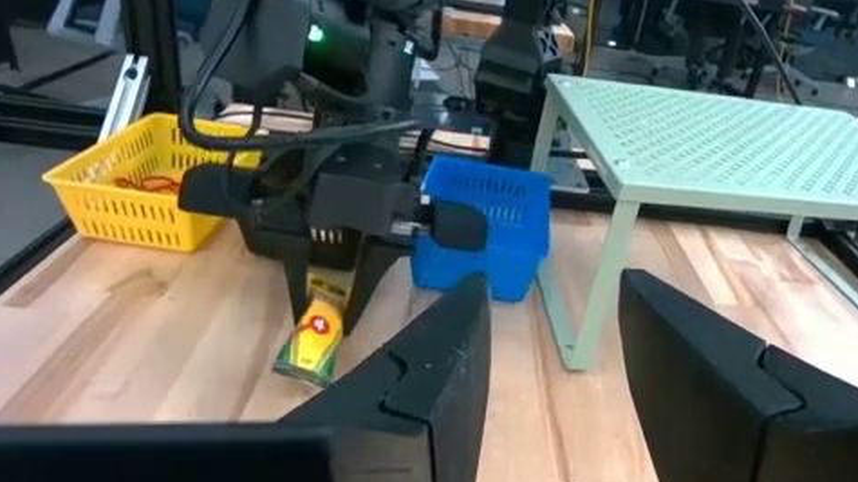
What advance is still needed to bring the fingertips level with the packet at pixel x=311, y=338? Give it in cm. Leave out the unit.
21.6

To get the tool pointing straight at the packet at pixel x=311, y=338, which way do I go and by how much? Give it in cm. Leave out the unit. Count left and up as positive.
(+13.6, -15.1)

